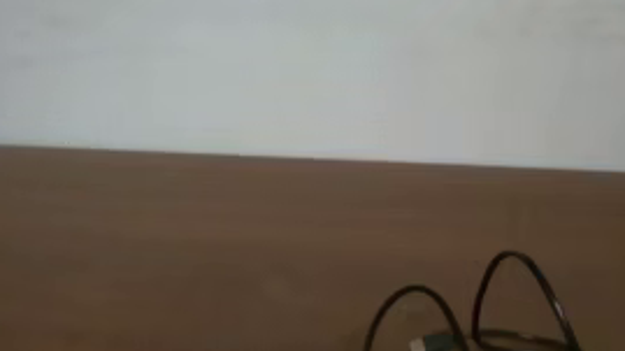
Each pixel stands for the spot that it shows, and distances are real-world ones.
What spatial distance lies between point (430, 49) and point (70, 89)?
0.325 metres

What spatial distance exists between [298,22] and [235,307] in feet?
0.839

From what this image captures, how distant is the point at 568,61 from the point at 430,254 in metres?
0.199

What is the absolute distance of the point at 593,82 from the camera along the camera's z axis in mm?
577

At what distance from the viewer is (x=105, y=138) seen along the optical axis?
70.8 cm

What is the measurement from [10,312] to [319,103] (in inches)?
11.36

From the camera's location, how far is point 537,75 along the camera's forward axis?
0.586 m

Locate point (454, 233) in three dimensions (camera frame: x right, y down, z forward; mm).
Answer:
(101, 41, 530)

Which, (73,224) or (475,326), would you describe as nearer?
(475,326)

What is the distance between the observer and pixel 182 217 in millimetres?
580

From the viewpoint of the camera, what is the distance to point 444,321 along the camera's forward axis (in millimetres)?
438

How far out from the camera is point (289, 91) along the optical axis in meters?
0.644

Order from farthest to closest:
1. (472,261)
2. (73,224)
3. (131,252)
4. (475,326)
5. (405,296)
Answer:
(73,224) > (131,252) > (472,261) > (405,296) > (475,326)

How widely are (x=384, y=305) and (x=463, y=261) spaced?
0.074 metres

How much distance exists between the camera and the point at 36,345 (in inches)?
17.60

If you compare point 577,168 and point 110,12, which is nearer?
point 577,168

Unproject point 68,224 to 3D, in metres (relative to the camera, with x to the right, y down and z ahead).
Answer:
(-0.180, 0.036, 0.581)

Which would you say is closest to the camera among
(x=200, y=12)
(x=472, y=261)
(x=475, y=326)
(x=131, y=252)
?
(x=475, y=326)

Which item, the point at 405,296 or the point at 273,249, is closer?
the point at 405,296

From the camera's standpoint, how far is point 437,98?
2.014ft

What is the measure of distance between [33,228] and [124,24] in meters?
0.190

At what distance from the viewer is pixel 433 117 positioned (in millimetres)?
622

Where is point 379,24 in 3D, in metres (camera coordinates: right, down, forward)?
(0.055, -0.121, 0.599)
